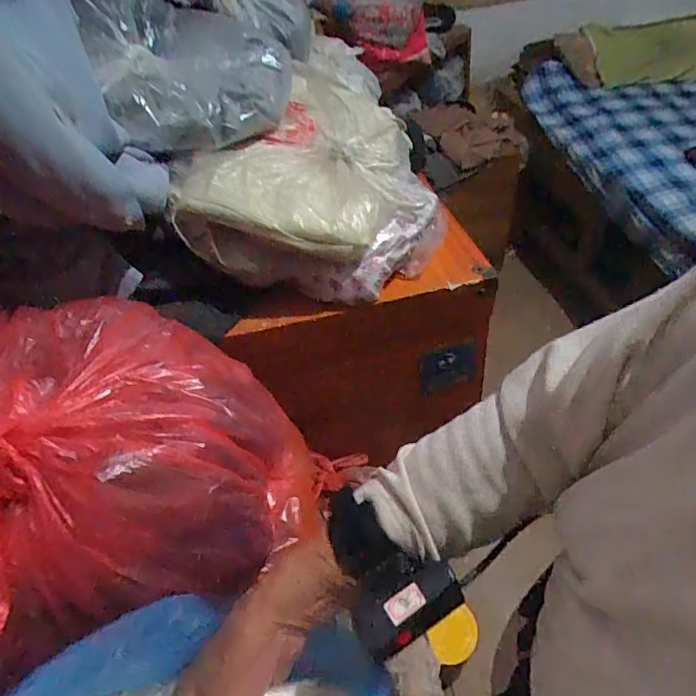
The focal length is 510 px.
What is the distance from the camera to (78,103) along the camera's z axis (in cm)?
43.2

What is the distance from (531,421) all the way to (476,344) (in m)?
0.323

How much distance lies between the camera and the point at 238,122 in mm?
547

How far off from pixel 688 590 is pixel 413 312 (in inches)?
17.13

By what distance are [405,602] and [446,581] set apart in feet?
0.105

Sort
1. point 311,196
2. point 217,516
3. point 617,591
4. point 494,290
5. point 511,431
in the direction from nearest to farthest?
point 617,591 < point 511,431 < point 217,516 < point 311,196 < point 494,290

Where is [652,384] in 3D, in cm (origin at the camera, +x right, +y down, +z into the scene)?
(15.3, 1.8, 25.7)

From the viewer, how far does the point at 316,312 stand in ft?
1.908

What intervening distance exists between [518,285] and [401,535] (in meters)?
0.364

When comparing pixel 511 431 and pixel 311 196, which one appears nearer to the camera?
pixel 511 431

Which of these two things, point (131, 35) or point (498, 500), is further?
point (131, 35)

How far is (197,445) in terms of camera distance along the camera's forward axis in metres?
0.387

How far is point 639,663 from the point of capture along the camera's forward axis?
0.206m

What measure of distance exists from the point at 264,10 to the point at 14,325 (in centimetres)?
67.5

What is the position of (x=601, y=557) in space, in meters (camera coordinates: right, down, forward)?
(0.122, 0.101, 0.247)

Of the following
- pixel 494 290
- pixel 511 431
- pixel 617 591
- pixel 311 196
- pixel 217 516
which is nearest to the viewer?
pixel 617 591

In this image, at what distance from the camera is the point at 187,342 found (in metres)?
0.488

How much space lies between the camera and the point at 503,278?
0.597 meters

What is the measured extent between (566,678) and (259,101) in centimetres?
56.6

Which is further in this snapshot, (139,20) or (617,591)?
(139,20)

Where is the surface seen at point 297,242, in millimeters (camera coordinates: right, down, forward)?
(-53, -111, 536)

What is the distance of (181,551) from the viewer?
1.252 feet

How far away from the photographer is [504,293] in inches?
23.77
